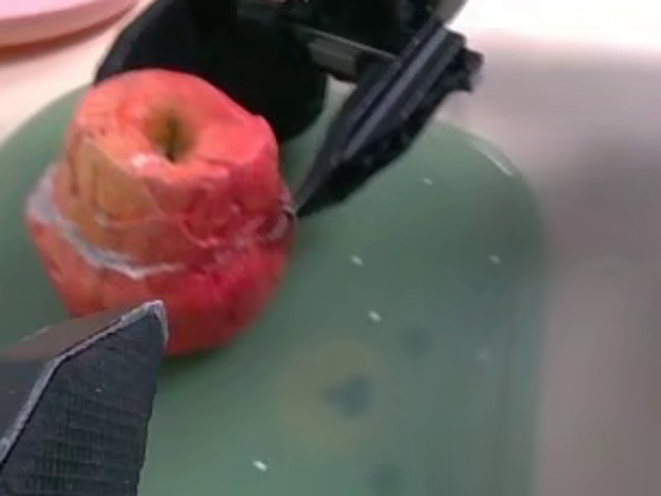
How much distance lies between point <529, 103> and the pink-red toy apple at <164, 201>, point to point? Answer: approx. 8.7 inches
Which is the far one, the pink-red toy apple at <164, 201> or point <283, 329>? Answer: point <283, 329>
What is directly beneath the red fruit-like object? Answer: A green tray or plate
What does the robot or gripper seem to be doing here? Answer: It seems to be grasping or releasing a red, apple-like object.
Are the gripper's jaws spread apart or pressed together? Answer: Spread apart
